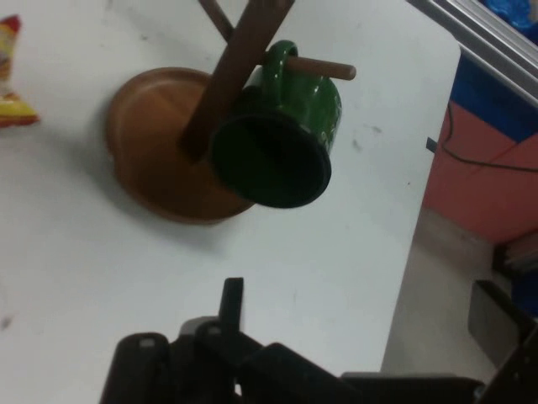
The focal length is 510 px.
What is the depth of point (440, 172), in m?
1.21
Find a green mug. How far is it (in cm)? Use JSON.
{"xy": [271, 146], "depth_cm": 40.2}
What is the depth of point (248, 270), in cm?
41.9
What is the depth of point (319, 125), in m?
0.34
